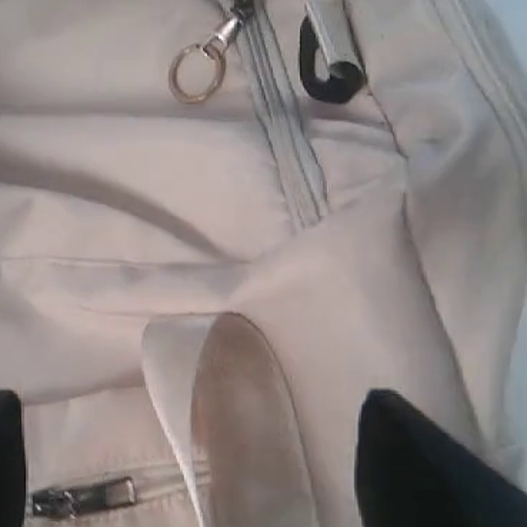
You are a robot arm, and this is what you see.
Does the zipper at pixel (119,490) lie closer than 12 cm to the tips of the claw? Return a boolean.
false
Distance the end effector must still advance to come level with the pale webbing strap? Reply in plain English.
I'd say 14.2 cm.
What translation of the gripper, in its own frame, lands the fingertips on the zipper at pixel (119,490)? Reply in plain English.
It's 2.6 cm to the left, 10.9 cm down and 12.1 cm forward.
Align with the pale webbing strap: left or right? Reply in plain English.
Right, I think.
